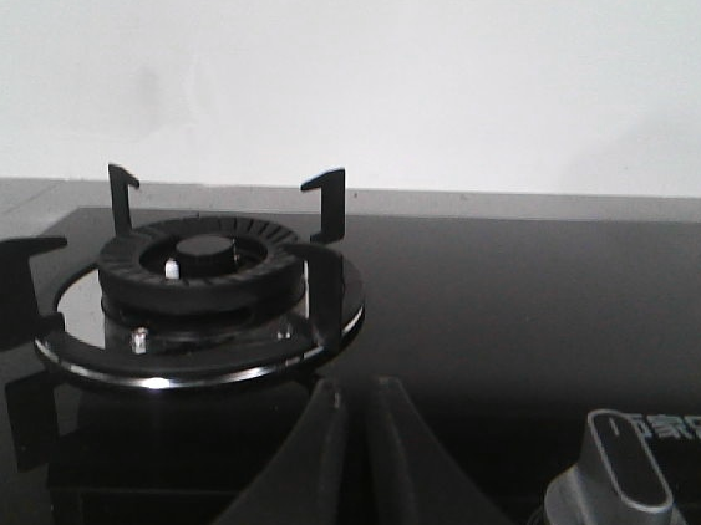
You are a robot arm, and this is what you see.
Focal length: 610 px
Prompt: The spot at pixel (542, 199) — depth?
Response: 573mm.

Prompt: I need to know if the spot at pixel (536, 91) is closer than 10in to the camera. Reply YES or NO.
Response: NO.

